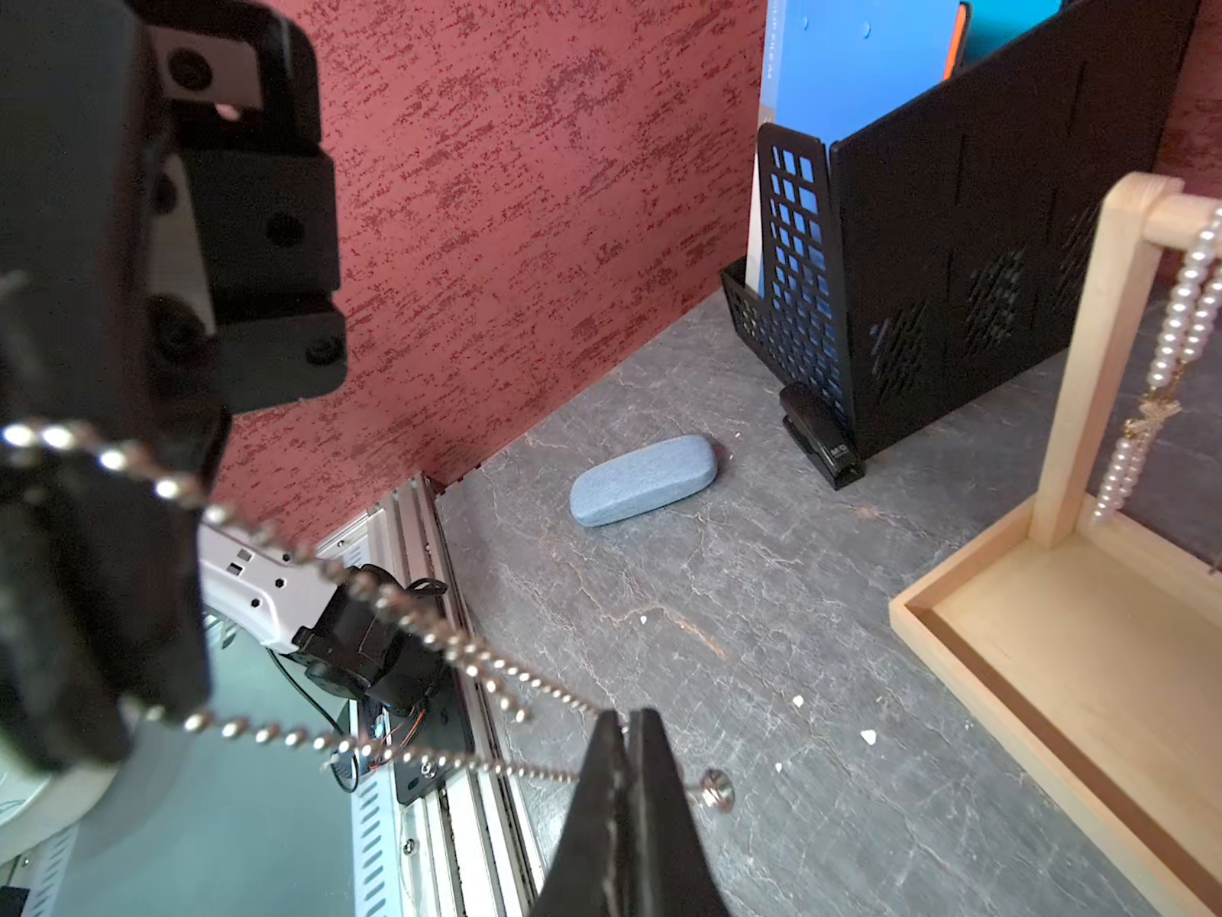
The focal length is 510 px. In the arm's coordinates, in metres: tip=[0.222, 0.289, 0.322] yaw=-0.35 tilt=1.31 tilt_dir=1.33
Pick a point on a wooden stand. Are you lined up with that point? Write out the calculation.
Wooden stand: at (1178, 708)
Spot straight below the gripper: below the picture
Gap right in the picture ≈ 0.216 m
Gap up in the picture ≈ 0.087 m
Picture right, in the arm's axes = (cos(yaw), sin(yaw)) = (cos(-0.35), sin(-0.35)) = (0.939, -0.343)
Picture up, in the arm's axes = (-sin(yaw), cos(yaw)) = (0.343, 0.939)
Move = gap right * picture right + gap up * picture up = 0.216 * (0.939, -0.343) + 0.087 * (0.343, 0.939) = (0.233, 0.008) m
New position = tip + move = (0.222, 0.289) + (0.233, 0.008) = (0.455, 0.297) m
Distance to move = sqrt(0.233^2 + 0.008^2) = 0.233 m
Lined up (within 0.02 m)? 0.233 >= 0.02, so no
